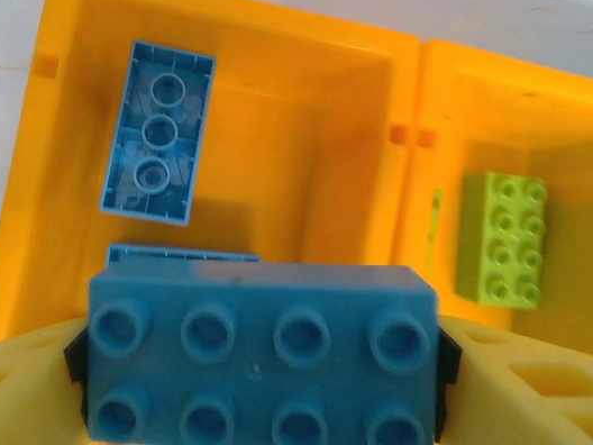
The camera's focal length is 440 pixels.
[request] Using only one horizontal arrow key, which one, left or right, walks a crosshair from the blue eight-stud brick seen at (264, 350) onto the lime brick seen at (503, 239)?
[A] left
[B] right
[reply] B
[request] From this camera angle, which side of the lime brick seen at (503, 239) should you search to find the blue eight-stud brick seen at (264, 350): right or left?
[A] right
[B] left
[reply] B
